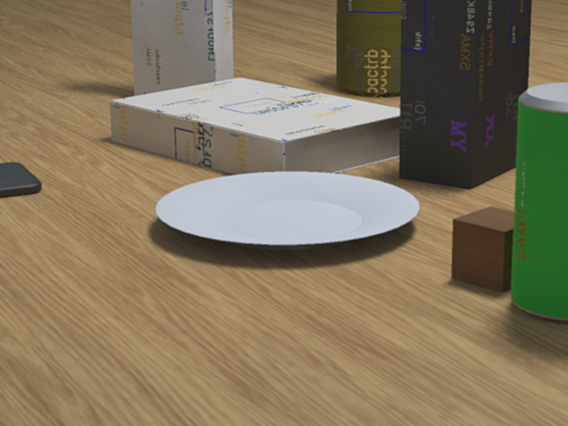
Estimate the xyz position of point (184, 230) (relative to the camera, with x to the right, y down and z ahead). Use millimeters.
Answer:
(-63, 11, 852)

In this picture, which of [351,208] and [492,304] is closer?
[492,304]

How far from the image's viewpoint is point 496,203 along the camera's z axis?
0.958m

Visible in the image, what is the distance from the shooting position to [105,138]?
3.832ft

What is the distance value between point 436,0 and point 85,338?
40.1 cm

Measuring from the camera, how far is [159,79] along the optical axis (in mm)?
1308

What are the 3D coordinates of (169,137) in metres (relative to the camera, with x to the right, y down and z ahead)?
(-0.093, -0.062, 1.096)

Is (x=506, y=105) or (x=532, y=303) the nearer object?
(x=532, y=303)

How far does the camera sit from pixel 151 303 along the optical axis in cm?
76.6

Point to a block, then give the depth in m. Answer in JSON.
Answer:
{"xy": [484, 248], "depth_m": 0.780}

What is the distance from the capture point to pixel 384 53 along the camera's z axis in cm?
130.8

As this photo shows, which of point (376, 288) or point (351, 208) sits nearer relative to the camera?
point (376, 288)

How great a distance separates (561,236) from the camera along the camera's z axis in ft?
2.335

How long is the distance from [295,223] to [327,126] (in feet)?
0.529

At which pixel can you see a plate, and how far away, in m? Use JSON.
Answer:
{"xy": [287, 209], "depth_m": 0.935}

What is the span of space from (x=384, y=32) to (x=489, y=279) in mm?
562

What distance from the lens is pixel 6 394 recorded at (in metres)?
0.647

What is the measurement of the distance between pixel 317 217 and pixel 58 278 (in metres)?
0.193

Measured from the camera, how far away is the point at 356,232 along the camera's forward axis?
85.4 centimetres
